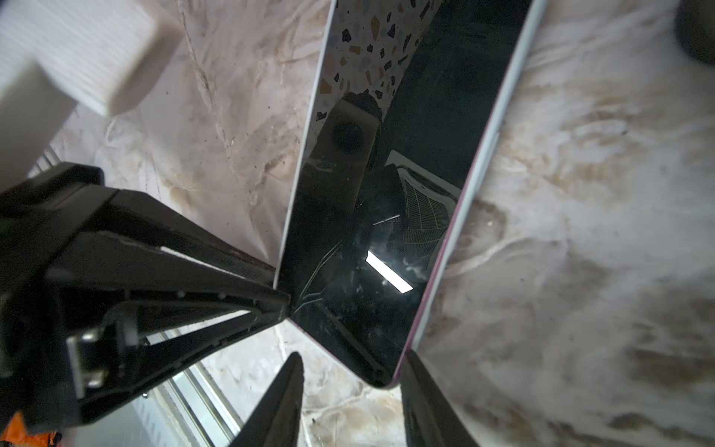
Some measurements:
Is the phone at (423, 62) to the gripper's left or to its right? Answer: From what I can see, right.
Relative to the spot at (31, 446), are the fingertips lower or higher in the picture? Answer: The fingertips are higher in the picture.
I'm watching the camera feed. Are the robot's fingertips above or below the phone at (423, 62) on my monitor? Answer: In the photo, the robot's fingertips are below the phone at (423, 62).
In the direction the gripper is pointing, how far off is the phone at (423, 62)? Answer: About 39 mm.
